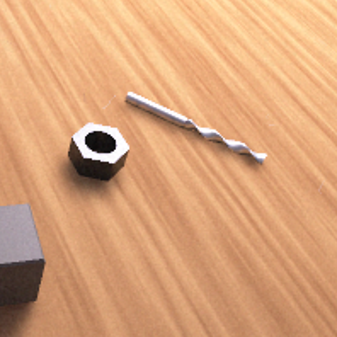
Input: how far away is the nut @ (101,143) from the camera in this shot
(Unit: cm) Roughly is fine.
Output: roughly 34 centimetres
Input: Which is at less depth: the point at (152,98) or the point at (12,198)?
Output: the point at (12,198)
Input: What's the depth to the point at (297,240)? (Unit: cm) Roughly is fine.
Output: roughly 33 centimetres
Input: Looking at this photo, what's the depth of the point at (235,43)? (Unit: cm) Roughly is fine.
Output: roughly 45 centimetres
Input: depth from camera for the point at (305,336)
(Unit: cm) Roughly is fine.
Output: roughly 30 centimetres
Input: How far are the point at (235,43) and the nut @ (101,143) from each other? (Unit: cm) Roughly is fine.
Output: roughly 16 centimetres
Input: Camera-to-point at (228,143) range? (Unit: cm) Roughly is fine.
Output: roughly 36 centimetres
